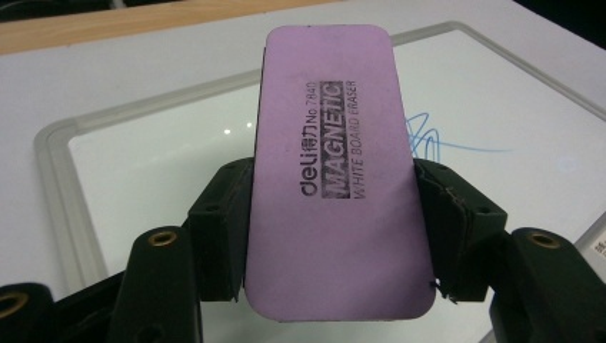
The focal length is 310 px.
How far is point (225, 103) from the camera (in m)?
0.244
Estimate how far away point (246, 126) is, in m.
0.232
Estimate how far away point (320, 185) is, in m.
0.088
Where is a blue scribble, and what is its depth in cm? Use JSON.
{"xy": [426, 143], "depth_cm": 24.7}
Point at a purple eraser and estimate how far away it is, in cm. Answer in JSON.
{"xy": [339, 262], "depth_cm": 8.2}
